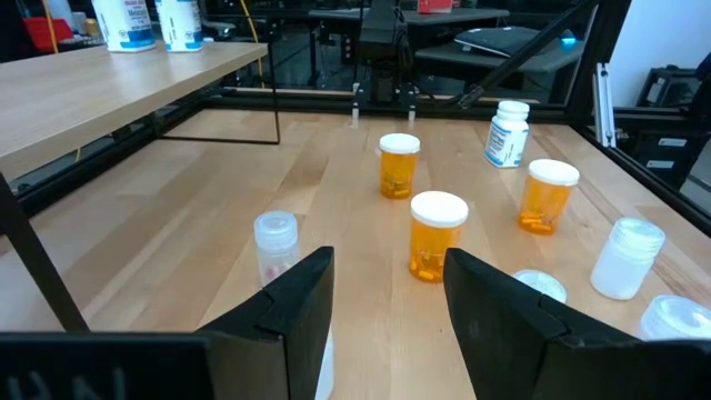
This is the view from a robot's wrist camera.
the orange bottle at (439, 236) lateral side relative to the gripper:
right
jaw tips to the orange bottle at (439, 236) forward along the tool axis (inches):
6
